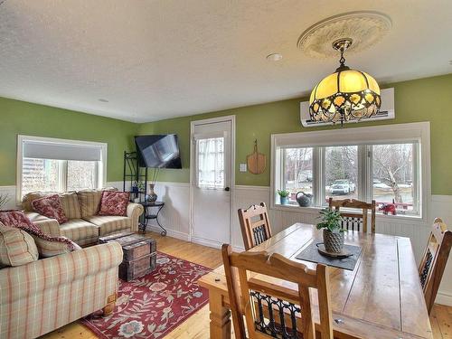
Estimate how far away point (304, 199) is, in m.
3.168
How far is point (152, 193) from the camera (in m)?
4.660
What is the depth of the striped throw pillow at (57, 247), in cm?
180.5
